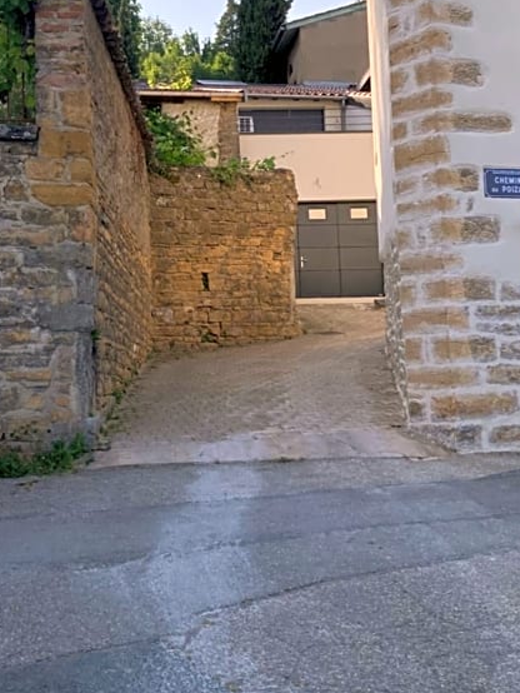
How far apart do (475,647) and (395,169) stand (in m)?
4.68

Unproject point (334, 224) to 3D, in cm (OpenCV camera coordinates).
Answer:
(167, -276, 1870)

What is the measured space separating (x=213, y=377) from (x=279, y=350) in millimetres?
2199

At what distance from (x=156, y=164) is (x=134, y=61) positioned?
46.5 feet

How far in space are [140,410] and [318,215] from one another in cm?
1176

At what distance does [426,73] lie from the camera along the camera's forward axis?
670 centimetres

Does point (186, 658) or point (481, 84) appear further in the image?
point (481, 84)

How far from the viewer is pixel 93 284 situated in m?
6.34

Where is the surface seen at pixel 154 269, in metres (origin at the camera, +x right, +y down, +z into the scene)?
(-1.59, -1.16, 12.37)

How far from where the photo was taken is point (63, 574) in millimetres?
3800

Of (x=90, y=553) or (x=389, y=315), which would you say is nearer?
(x=90, y=553)

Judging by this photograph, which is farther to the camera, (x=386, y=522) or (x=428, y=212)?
(x=428, y=212)

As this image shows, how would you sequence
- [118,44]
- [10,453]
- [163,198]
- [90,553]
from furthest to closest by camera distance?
[163,198]
[118,44]
[10,453]
[90,553]

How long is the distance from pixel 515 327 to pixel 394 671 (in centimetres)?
428

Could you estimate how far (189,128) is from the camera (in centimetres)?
1510

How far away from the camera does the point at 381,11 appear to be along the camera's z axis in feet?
25.2

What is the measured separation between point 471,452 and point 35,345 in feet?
11.1

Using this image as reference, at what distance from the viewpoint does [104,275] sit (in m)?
7.24

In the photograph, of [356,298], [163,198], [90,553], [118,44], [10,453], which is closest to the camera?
[90,553]

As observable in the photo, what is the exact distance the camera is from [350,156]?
19303mm

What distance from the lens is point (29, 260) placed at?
236 inches

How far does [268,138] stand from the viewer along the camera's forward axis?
19.4 meters

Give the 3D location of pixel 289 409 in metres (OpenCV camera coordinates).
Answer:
(0.26, 0.56, 7.63)
